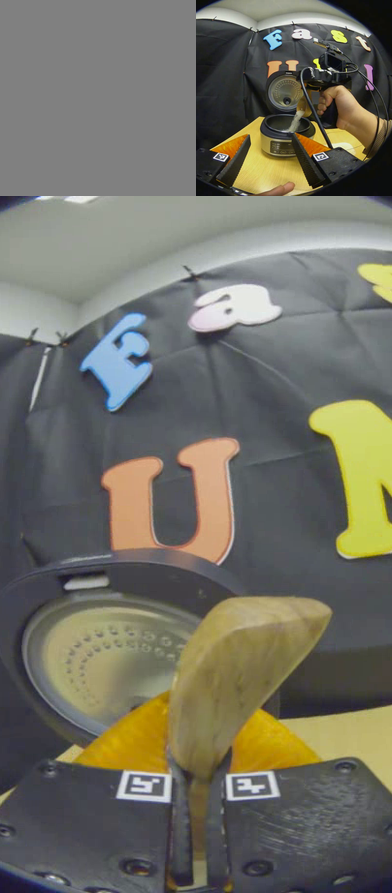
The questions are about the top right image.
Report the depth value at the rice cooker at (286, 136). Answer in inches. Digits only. 9.4
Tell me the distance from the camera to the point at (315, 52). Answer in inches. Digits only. 27.7
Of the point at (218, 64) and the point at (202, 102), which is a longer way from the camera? point at (218, 64)
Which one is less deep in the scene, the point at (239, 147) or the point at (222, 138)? point at (239, 147)
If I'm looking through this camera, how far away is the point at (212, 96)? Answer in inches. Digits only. 19.7
